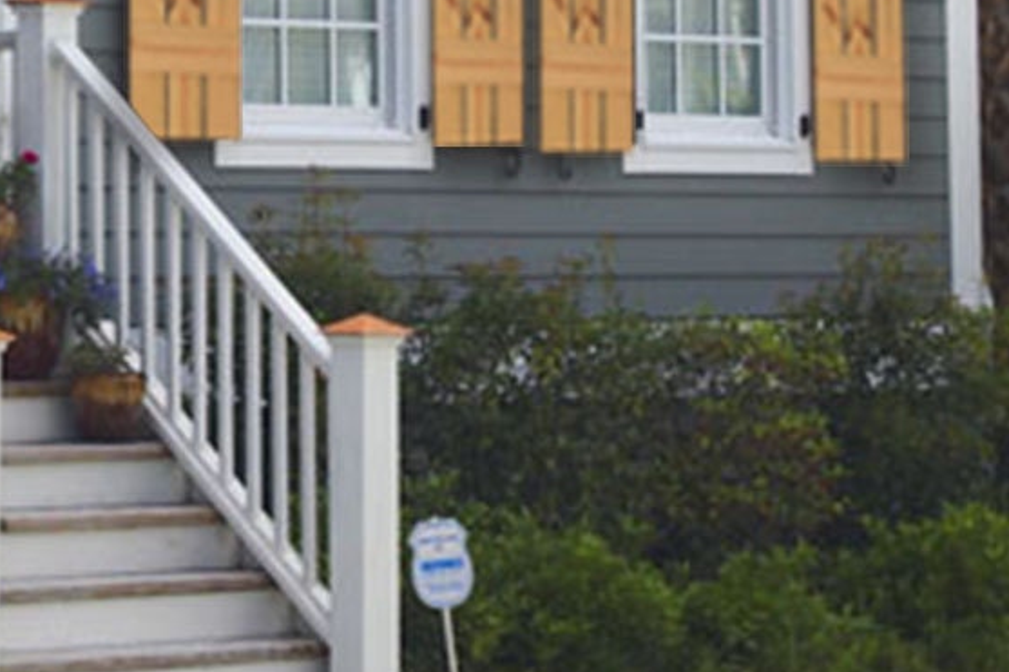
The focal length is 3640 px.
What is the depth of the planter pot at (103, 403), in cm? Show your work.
Edges: (69, 406), (145, 406)
Real size ≈ 23.2 cm
Size in pixels = 145 − 69 = 76 px
Depth = focal length × real size / size in pixels = 3640 × 23.2 / 76 = 1111.2 cm
